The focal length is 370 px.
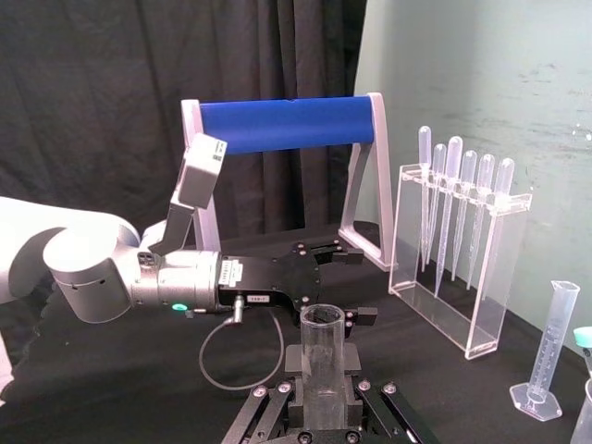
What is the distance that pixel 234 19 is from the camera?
1.024 meters

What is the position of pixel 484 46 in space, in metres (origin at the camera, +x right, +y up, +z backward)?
(0.427, 0.411, -0.825)

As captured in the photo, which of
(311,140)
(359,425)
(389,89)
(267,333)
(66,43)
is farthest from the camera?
(389,89)

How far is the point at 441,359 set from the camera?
0.423 meters

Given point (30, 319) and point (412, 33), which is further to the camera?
point (30, 319)

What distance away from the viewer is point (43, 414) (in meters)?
0.361

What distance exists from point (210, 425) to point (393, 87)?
114.3cm

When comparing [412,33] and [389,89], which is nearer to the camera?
[412,33]

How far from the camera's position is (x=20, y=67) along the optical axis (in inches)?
40.15

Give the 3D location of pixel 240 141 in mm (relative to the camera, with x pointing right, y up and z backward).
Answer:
(-79, 118, -505)

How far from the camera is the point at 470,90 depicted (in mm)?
881

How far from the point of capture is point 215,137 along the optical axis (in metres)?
0.492

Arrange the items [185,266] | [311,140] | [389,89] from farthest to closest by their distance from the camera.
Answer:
[389,89] → [311,140] → [185,266]

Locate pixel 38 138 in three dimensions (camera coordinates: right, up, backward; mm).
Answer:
(-787, 267, -1096)

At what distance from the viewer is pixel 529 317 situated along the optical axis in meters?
0.801

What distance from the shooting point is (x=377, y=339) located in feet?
1.508

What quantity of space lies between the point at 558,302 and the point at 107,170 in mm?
1217

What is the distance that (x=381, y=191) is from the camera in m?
0.602

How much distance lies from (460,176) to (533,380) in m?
0.225

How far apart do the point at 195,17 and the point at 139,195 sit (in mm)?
579

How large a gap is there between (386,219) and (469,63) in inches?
21.08

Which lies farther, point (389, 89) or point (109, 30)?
point (389, 89)

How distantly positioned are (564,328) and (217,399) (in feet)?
1.107
